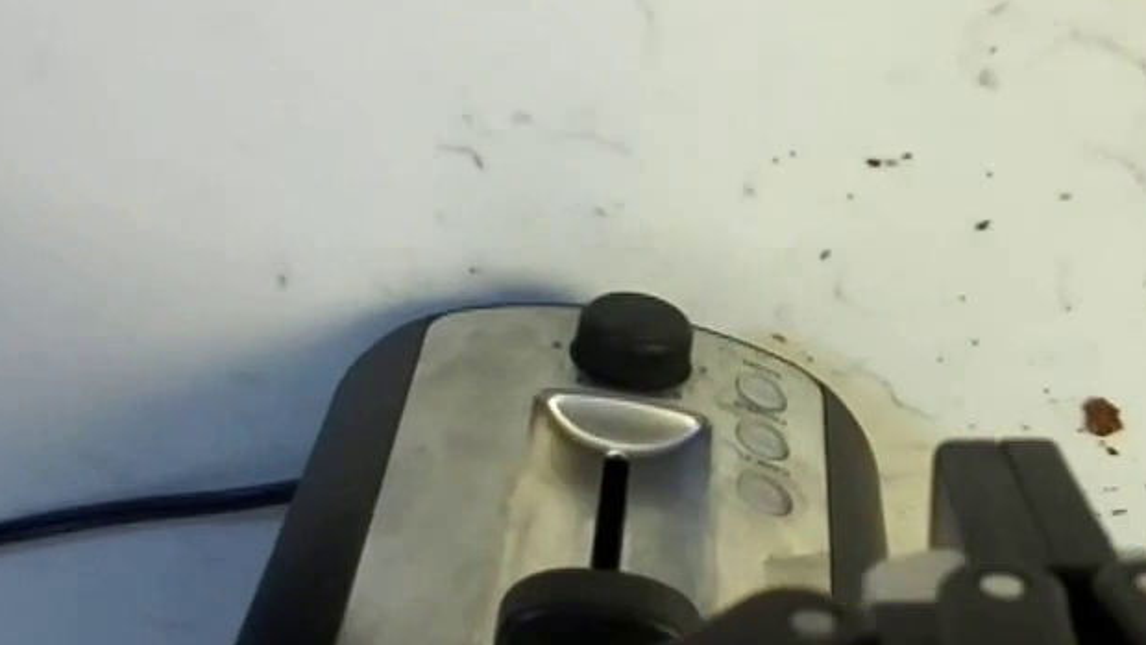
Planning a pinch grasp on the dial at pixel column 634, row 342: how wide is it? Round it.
Close to 3 centimetres.
